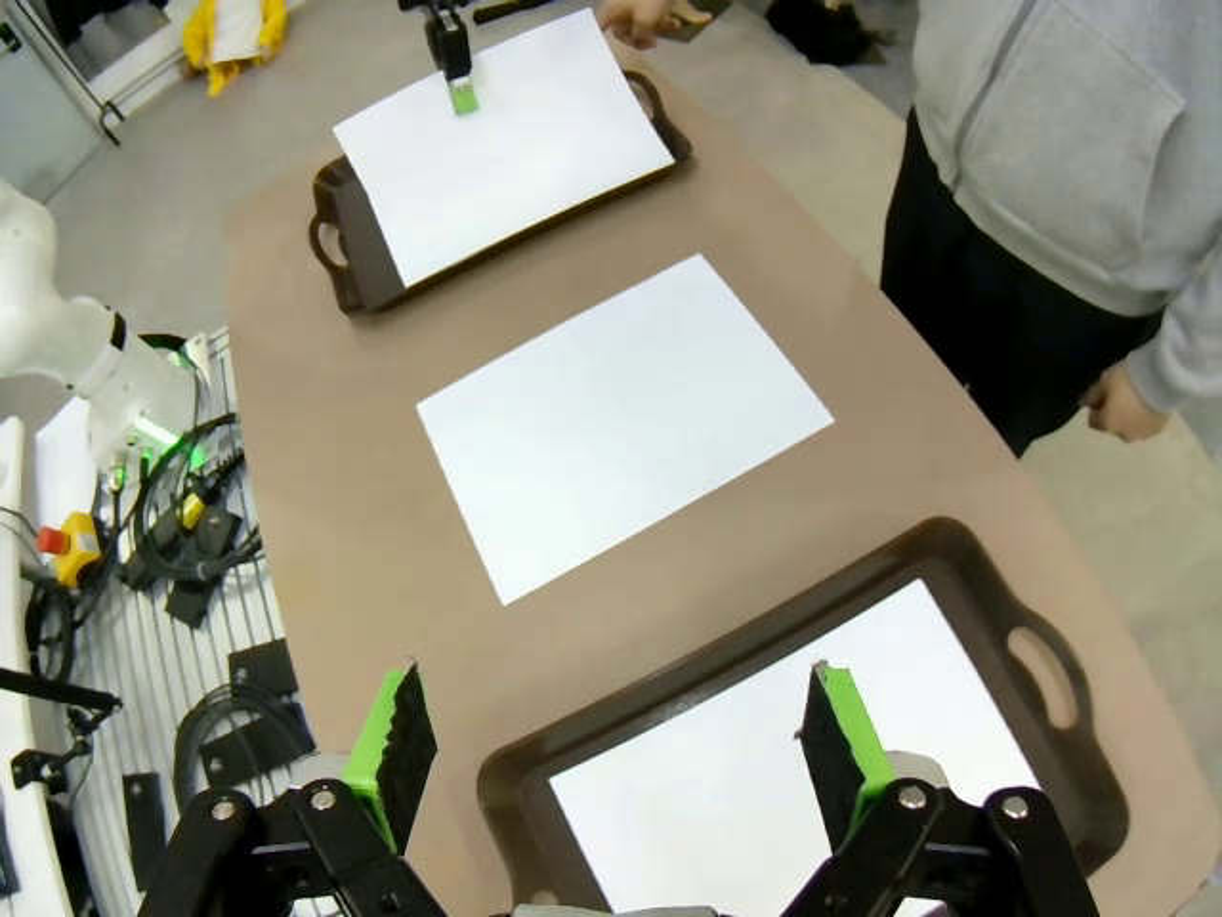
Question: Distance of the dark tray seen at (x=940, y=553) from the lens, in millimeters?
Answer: Around 407 mm.

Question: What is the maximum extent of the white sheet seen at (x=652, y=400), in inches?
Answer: Around 10.1 in.

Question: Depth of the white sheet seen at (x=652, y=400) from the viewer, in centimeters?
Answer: Around 49.7 cm.

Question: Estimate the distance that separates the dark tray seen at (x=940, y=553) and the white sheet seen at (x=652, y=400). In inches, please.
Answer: Around 8.9 in.

